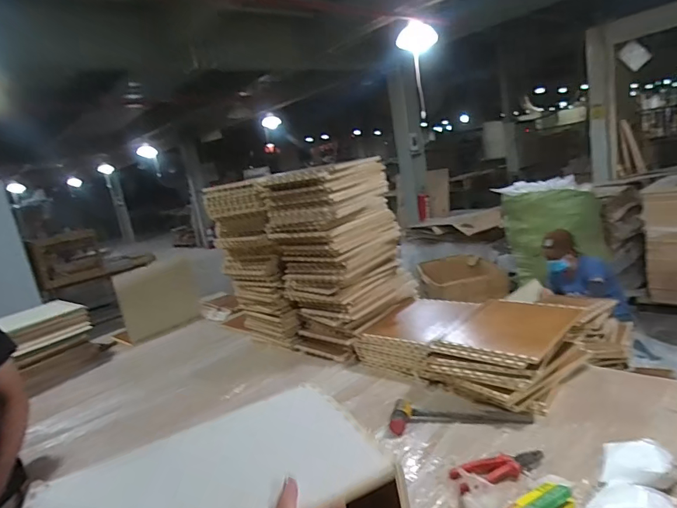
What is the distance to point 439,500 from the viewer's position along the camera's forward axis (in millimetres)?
838

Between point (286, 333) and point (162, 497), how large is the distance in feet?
3.549

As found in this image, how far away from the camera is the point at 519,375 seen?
3.365 feet

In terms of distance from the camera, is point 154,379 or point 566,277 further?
point 566,277

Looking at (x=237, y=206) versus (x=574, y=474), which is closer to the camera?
(x=574, y=474)

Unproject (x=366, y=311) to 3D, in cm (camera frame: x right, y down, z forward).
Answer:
(9.8, 19.9, 150.9)

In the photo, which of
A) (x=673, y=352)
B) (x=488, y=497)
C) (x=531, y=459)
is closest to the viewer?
(x=488, y=497)

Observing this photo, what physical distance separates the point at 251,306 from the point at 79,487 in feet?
3.980

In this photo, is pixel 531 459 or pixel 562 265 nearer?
pixel 531 459

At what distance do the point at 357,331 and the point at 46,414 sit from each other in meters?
1.109

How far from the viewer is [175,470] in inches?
23.37

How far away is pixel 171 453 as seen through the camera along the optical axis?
60.1 centimetres

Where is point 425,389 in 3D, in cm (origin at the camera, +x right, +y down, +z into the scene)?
(24.9, 39.0, 125.6)

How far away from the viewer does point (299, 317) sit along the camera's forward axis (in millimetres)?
1644

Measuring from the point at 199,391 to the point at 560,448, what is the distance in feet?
3.314

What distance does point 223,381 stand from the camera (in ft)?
4.787

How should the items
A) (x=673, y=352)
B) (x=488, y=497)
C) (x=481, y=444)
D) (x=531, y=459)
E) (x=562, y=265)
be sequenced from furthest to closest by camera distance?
(x=562, y=265)
(x=673, y=352)
(x=481, y=444)
(x=531, y=459)
(x=488, y=497)

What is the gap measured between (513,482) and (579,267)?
1.962 meters

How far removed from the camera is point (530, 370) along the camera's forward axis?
101.4 cm

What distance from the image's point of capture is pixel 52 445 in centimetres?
128.0

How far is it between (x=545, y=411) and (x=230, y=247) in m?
1.105

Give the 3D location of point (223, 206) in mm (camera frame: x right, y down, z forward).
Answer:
(-423, -175, 1611)

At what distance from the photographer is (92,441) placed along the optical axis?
1.279 m
